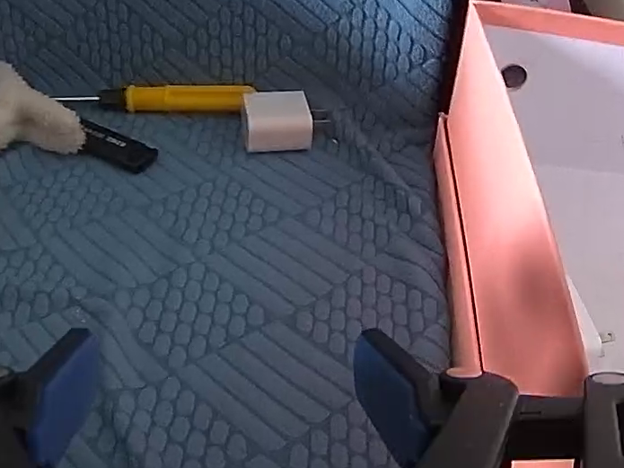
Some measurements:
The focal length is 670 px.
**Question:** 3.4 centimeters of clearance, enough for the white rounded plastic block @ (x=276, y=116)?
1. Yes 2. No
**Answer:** 2

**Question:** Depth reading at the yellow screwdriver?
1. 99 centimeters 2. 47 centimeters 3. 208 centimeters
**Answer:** 2

